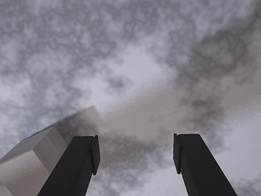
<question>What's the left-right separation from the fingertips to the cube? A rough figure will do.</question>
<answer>Left 4 inches</answer>
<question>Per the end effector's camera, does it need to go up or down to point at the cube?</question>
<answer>Down</answer>
